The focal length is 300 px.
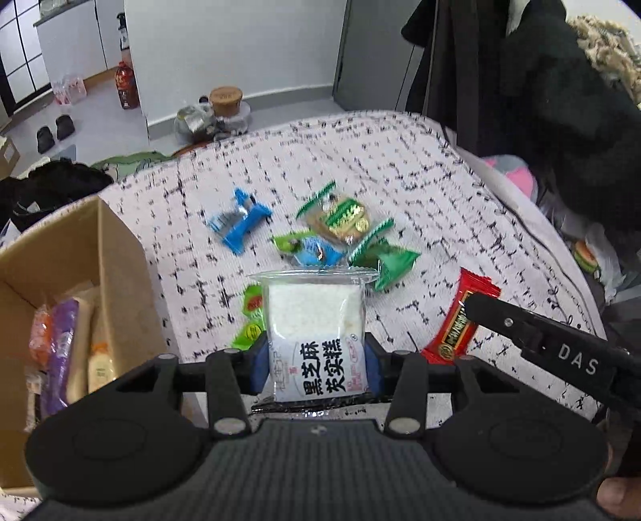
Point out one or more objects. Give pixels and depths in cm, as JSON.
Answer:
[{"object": "white cake packet", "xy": [317, 332], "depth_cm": 13.5}, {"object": "patterned tablecloth", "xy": [400, 172], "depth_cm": 34.9}, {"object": "cardboard box", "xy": [116, 261], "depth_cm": 17.5}]

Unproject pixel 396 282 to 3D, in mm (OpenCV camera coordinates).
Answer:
(75, 15, 276)

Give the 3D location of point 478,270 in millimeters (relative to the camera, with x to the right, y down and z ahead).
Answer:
(161, 3, 267)

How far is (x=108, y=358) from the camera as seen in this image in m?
0.180

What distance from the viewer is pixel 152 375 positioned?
0.082 m

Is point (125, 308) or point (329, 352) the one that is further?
point (125, 308)

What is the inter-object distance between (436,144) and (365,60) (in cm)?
99.8

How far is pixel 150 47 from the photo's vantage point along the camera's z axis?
0.781 meters

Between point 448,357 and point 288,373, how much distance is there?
0.374ft

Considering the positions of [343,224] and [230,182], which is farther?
[230,182]

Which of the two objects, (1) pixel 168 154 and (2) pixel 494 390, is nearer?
(2) pixel 494 390

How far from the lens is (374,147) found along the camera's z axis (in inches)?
14.48

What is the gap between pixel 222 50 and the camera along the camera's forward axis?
0.943 metres

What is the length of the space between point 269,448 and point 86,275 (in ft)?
0.905

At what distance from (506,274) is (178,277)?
13.34 inches

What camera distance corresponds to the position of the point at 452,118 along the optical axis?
1.320 ft

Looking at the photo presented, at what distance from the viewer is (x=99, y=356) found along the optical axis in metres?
0.179

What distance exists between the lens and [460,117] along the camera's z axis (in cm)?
34.2
